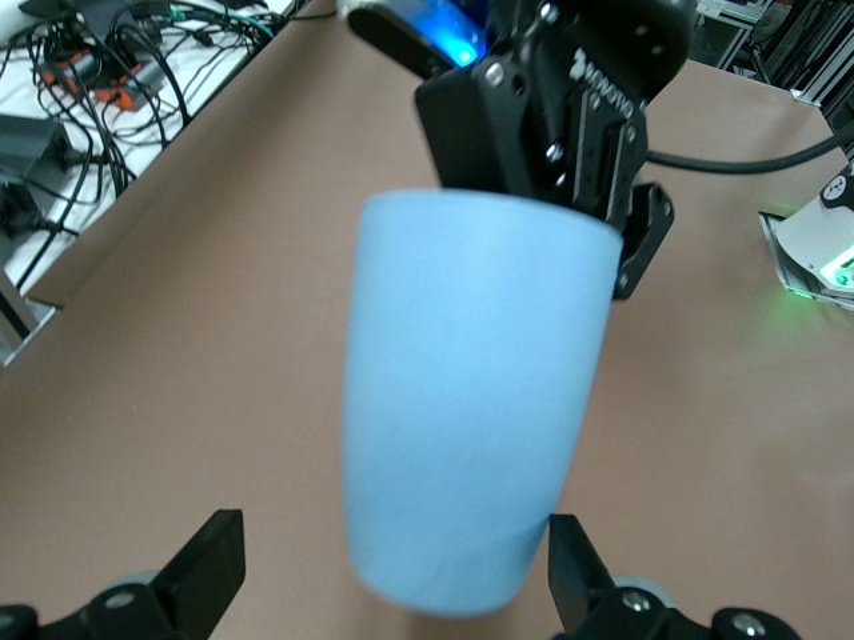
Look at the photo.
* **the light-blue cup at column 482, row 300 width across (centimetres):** 7
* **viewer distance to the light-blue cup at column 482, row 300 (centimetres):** 12
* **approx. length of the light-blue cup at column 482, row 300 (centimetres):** 11
